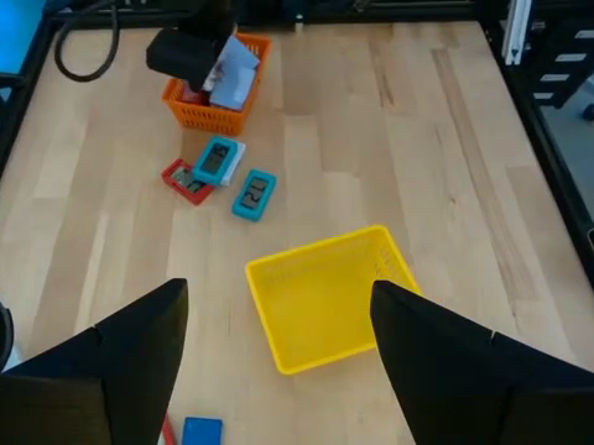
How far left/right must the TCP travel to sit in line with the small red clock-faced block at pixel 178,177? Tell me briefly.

Estimate: 0.091 metres left.

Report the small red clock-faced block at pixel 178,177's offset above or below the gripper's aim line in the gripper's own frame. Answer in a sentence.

You'd move 0.060 metres down.

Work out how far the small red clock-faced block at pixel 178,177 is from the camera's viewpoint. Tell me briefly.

Looks like 0.511 metres.

